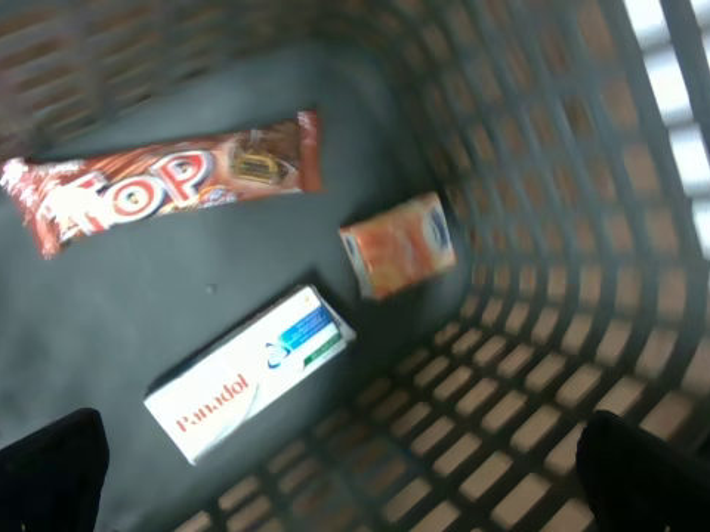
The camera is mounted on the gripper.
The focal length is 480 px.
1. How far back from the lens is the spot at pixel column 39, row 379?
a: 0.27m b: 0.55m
a
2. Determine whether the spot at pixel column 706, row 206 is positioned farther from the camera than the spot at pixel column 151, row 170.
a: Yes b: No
b
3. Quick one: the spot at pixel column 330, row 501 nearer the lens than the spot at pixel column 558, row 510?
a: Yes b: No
b
